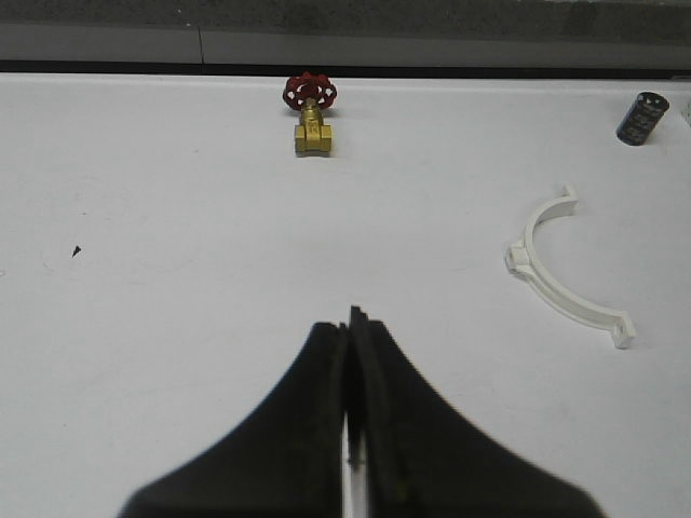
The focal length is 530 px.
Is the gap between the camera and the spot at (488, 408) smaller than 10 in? no
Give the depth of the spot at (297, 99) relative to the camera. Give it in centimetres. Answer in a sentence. Measured from the camera, the spot at (297, 99) is 51.5 cm away.
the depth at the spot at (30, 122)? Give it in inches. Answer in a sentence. In this image, the depth of the spot at (30, 122) is roughly 19.4 in.
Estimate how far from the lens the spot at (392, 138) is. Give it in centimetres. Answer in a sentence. The camera sees the spot at (392, 138) at a depth of 52.1 cm.
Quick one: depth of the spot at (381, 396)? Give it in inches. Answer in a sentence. The estimated depth of the spot at (381, 396) from the camera is 3.4 in.
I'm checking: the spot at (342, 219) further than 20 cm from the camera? yes
